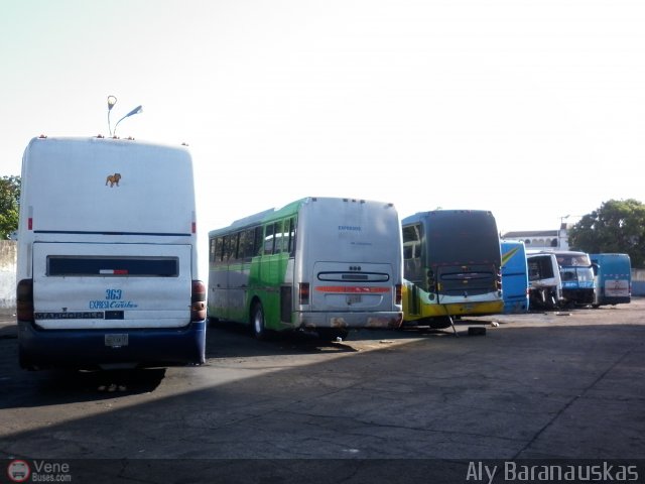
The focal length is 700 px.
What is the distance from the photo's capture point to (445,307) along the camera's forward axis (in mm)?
19016

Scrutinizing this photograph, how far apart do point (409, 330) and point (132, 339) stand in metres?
13.4

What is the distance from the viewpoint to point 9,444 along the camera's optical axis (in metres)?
7.02

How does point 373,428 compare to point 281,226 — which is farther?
point 281,226

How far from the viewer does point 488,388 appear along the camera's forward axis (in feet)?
33.1

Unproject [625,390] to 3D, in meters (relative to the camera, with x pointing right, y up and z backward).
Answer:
(4.26, -2.09, -9.82)

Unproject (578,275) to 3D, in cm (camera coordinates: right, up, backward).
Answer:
(1317, -173, -3588)

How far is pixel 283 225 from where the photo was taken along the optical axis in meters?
16.1

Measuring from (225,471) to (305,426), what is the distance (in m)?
1.86

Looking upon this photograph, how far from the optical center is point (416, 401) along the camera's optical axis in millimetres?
9133

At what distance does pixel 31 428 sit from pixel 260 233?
34.7 ft

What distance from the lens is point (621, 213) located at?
63844 mm

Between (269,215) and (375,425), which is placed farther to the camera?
(269,215)

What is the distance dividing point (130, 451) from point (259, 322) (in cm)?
1097

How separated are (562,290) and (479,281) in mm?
18190

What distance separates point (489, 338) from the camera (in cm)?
1834

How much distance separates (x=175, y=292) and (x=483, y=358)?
6735 millimetres

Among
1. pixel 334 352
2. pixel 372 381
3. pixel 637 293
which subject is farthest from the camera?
pixel 637 293

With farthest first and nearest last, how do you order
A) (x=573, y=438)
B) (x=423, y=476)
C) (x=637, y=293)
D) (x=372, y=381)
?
(x=637, y=293)
(x=372, y=381)
(x=573, y=438)
(x=423, y=476)

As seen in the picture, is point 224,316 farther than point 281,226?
Yes

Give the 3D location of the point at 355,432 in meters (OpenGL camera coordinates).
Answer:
(0.35, -2.03, -7.48)

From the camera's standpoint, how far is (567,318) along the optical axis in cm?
2745

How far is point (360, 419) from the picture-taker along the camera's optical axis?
8086 mm
